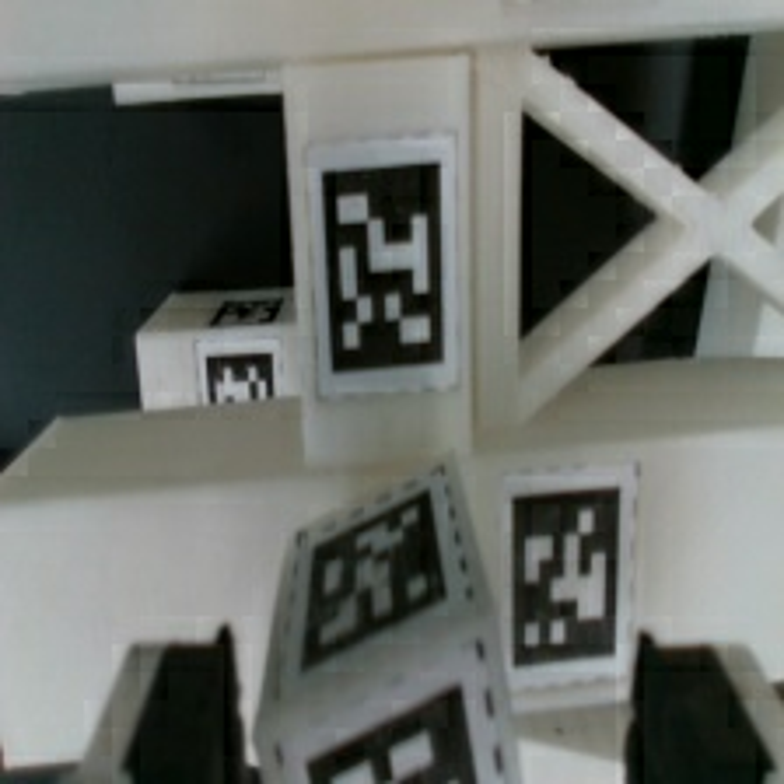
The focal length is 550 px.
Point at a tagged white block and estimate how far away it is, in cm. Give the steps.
Position in the image: (386, 656)
Opposite edges: (267, 659), (491, 622)
Size in the image = √((491 - 267)² + (659 - 622)²) = 227 px
Actual size ≈ 3.0 cm
Depth = focal length × actual size / size in the image = 550 × 3.0 / 227 = 7.3 cm
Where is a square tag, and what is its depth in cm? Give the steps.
Position in the image: (383, 215)
Opposite edges: (315, 267), (455, 263)
Size in the image = √((455 - 315)² + (267 - 263)²) = 140 px
Actual size ≈ 2.4 cm
Depth = focal length × actual size / size in the image = 550 × 2.4 / 140 = 9.4 cm
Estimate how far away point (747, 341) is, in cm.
17.5
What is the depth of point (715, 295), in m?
0.19
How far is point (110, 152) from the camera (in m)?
0.19
